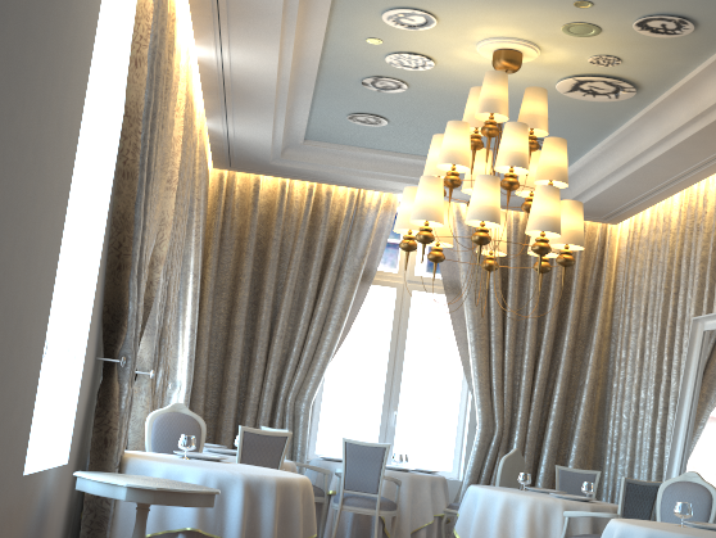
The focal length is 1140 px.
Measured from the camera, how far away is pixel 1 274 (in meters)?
4.48

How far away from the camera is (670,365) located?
11.9 metres

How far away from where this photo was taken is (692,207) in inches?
468

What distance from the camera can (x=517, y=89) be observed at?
10054mm

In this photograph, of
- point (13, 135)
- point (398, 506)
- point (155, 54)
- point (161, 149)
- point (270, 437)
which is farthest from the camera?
point (398, 506)

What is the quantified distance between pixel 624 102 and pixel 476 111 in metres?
1.98

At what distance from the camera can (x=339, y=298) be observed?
531 inches

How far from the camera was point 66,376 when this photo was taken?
6.93 m

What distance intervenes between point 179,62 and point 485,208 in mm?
2776

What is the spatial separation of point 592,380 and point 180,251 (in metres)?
5.73

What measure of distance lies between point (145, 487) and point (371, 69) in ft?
16.8

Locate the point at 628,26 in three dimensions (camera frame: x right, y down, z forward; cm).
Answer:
(195, -175, 831)

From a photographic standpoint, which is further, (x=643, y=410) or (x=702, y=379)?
(x=643, y=410)

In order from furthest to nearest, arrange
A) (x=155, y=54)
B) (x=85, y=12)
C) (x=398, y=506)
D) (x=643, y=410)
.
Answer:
(x=643, y=410), (x=398, y=506), (x=155, y=54), (x=85, y=12)

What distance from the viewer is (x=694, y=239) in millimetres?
11660

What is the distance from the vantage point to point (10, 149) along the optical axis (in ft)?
14.3

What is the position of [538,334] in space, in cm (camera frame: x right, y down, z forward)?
(219, 80, 1396)

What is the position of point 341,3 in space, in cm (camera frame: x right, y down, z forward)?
(-12, -199, 851)

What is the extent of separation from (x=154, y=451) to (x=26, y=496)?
3.20 meters

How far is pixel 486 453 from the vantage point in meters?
13.4

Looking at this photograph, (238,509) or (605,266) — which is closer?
(238,509)

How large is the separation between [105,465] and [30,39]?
11.7 feet

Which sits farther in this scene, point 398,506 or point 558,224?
point 398,506
